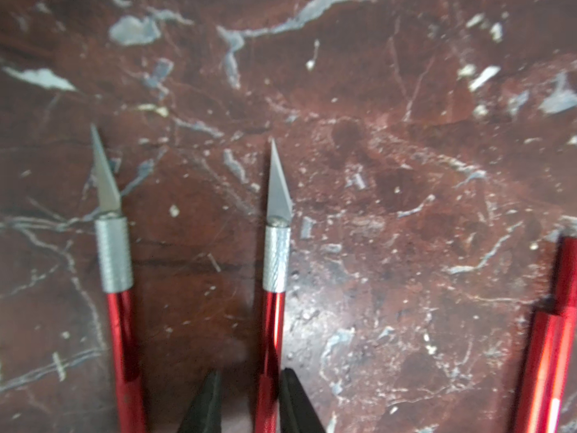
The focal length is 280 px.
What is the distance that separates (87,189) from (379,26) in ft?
0.337

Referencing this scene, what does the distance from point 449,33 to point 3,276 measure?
0.159 metres

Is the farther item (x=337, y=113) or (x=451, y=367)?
(x=451, y=367)

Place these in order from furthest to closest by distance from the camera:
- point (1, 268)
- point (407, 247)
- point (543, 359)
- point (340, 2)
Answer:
point (543, 359) > point (407, 247) > point (340, 2) > point (1, 268)

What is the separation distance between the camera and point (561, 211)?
13.4cm

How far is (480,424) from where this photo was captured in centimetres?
13.9

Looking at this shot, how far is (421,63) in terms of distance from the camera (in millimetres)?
103

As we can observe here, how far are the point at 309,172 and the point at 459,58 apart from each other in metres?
0.066

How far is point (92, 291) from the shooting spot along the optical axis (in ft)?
0.249

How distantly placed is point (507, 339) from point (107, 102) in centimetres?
17.9

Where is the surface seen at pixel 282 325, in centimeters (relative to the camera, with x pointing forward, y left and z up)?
(9.4, 0.2, -3.5)

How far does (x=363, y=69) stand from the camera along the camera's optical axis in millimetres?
96

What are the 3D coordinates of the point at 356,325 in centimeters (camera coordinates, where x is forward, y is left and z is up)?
(10.9, -2.5, -3.9)

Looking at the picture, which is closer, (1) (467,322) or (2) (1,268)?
(2) (1,268)

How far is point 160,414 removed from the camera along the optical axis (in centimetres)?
8.8

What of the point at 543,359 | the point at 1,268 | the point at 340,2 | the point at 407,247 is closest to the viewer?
the point at 1,268

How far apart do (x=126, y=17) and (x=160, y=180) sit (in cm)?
4.2

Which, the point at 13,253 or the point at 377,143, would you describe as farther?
the point at 377,143

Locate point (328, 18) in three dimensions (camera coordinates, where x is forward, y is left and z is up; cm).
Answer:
(9.0, -1.2, 5.7)

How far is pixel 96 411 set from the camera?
8.1 cm

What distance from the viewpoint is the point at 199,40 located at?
3.07 inches

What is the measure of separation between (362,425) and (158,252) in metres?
0.105

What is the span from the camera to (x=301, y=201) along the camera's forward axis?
0.095m
